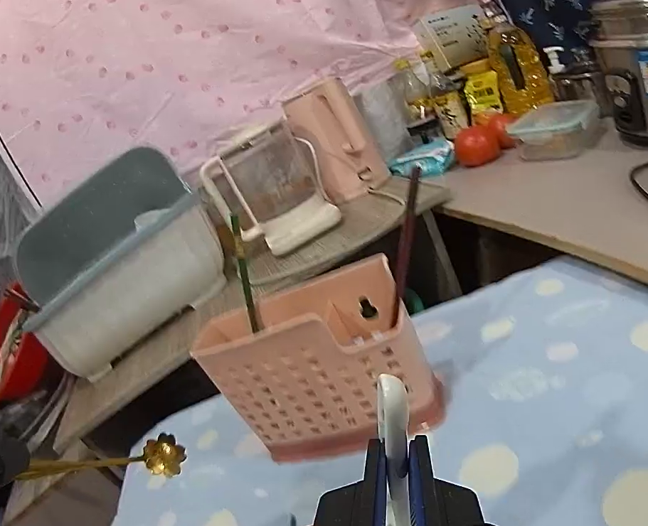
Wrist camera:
1. Depth reading at the spot at pixel x=65, y=286? Answer in millimetres. A rough figure will do. Leave out the unit.
889
2. Depth reading at the spot at pixel x=64, y=163? Answer in millimetres. A rough figure will do. Leave out the unit.
859
3. Depth reading at the spot at pixel x=571, y=283? Answer in millimetres. A rough figure will do. Leave out the unit.
443
4. Depth reading at the spot at pixel x=52, y=377? Answer in millimetres. A rough figure will do. Leave out the unit.
809
5. Depth reading at the spot at pixel x=440, y=252? Answer in millimetres. A rough figure will do. Leave out the unit.
792
